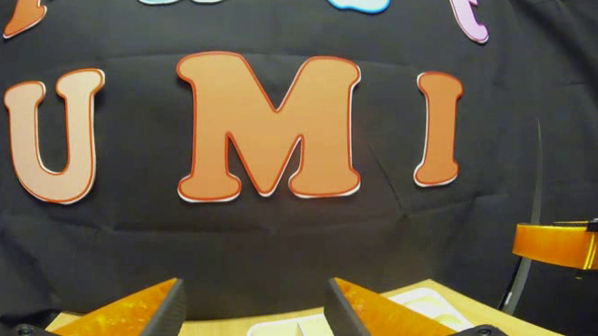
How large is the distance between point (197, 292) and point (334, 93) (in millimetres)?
570

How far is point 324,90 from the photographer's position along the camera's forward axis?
55.1 cm

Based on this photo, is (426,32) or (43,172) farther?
(426,32)

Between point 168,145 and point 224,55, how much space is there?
0.719 feet

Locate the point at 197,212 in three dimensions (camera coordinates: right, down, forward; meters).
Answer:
(-0.196, 0.100, 0.532)

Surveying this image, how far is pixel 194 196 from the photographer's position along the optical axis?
522 millimetres

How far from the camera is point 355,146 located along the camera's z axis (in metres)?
0.589

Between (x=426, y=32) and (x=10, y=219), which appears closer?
(x=10, y=219)

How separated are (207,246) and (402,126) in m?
0.509

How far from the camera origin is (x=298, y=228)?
599 millimetres

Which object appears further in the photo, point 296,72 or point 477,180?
point 477,180

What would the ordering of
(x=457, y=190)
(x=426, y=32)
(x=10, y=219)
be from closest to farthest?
(x=10, y=219) < (x=426, y=32) < (x=457, y=190)

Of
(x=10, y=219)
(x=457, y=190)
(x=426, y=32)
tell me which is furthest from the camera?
(x=457, y=190)

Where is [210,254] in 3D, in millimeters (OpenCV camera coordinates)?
(-178, 205, 558)

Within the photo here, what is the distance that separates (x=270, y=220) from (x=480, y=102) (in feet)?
2.114

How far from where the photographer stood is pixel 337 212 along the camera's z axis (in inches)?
23.95

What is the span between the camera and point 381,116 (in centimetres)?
59.4

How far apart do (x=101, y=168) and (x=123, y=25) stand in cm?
33.1

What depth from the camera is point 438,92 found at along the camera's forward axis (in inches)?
24.23

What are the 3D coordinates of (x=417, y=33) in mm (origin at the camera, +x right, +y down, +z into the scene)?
(302, -359, 595)

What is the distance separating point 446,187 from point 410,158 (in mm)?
157

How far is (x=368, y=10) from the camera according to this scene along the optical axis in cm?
55.2

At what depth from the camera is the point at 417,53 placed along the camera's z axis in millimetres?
603
